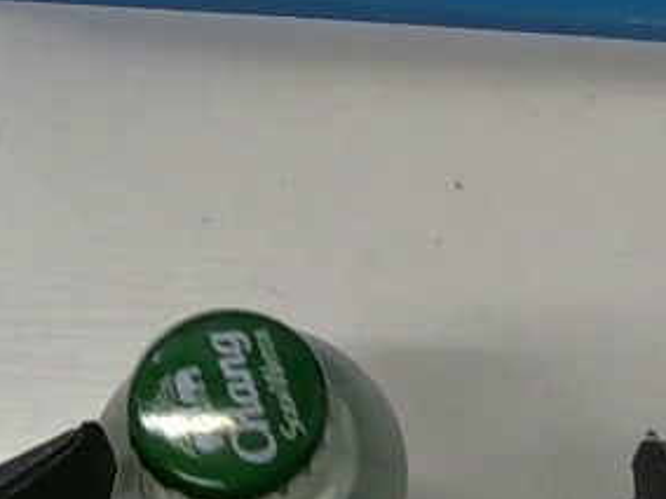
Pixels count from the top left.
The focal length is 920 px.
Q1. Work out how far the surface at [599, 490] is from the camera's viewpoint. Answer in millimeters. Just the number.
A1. 283

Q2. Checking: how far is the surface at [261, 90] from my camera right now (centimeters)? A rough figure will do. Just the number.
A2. 34

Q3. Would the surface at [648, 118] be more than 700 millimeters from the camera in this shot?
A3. nope

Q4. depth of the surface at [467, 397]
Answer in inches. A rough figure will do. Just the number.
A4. 12

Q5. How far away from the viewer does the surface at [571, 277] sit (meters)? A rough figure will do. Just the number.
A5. 0.31

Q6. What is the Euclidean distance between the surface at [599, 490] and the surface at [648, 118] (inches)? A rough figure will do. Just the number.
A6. 6

